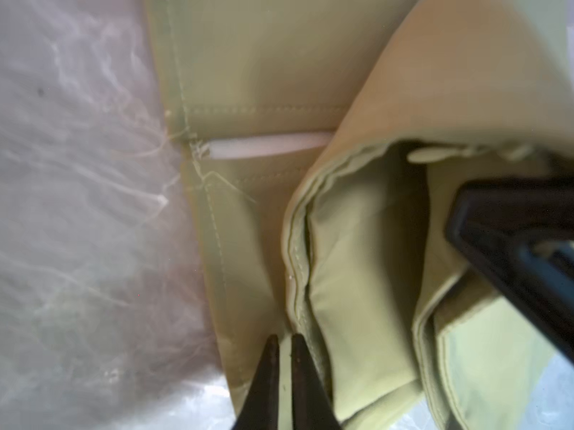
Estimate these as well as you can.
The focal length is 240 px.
Input: I need the actual distance from pixel (343,382) to pixel (3,409), not the on-screen one. Use m. No need to be exact. Leave out the unit.
Output: 0.12
Input: I need to know which of pixel (168,140) and pixel (343,382) is farther from the camera.
Output: pixel (343,382)
Input: What's the depth of pixel (139,299) in this frame, in m? No need to be exact. Leave out the unit.
Output: 0.09
Input: Is pixel (23,108) more than 0.037 meters from where the picture was taken? Yes or no?
Output: yes
Input: What's the camera depth reading for pixel (3,409), in m? No need to be exact. Leave out the unit.
Output: 0.08
Input: Distance of pixel (23,108) relative to pixel (139,299), in m? No need to be exact. Leave out the unit.
Output: 0.06
